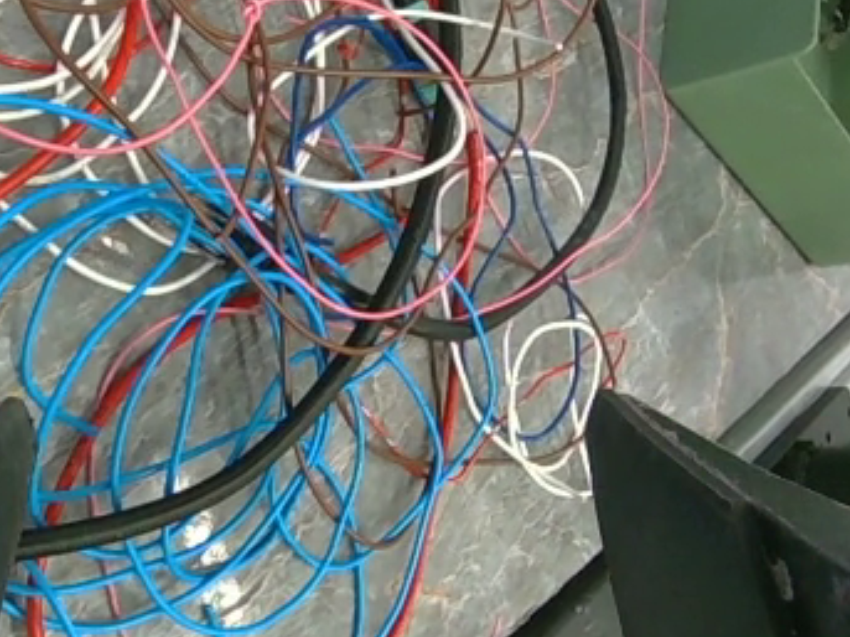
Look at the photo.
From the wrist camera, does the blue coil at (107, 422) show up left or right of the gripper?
Left
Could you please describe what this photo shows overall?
A messy tangle of wires and cables in several colours lies on a grey, marbled surface. Dark gripper parts show at the lower left and right edges, and a green object sits in the upper right corner.
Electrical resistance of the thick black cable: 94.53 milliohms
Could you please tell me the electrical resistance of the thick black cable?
94.53 milliohms
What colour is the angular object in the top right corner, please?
The angular object in the top right corner is green.
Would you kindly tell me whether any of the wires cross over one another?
Yes, many of them do.
